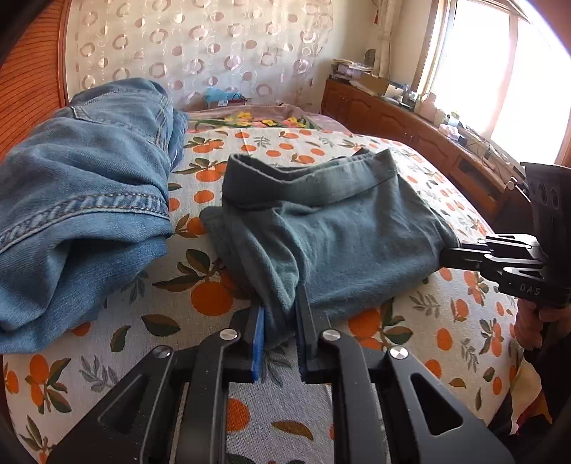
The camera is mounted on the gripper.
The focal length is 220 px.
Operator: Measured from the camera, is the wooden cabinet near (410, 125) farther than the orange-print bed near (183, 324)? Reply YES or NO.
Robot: YES
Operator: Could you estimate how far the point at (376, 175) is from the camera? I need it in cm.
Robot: 19.0 centimetres
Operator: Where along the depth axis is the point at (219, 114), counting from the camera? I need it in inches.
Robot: 41.6 inches
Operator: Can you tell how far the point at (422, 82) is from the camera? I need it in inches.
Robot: 49.1 inches
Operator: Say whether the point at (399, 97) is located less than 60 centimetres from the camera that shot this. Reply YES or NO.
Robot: NO
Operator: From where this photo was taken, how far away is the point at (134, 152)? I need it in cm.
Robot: 9.6 centimetres
